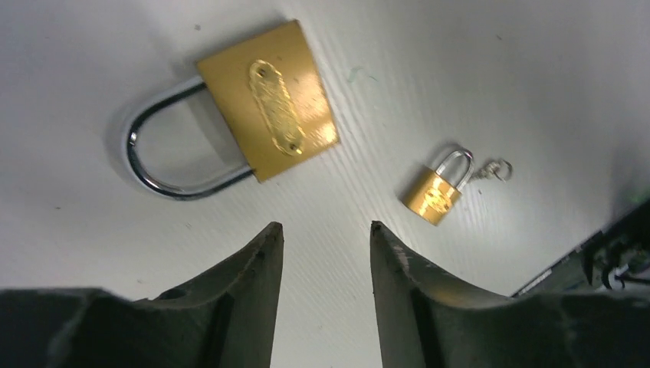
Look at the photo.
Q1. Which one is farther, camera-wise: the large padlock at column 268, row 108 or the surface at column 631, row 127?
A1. The surface at column 631, row 127.

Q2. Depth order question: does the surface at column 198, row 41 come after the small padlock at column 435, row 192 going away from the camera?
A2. Nope.

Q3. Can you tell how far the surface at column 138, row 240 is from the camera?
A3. 17.6 centimeters.

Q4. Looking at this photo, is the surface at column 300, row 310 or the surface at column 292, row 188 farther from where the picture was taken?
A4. The surface at column 300, row 310.

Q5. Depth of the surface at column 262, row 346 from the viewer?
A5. 10.2 centimeters.

